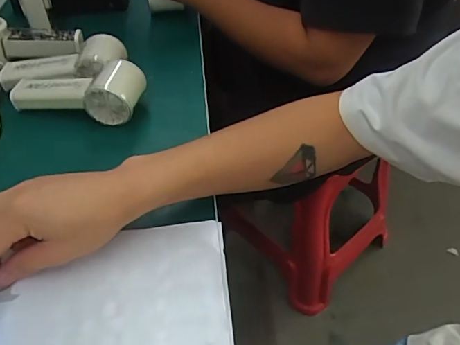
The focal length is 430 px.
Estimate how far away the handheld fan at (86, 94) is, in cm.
50.7
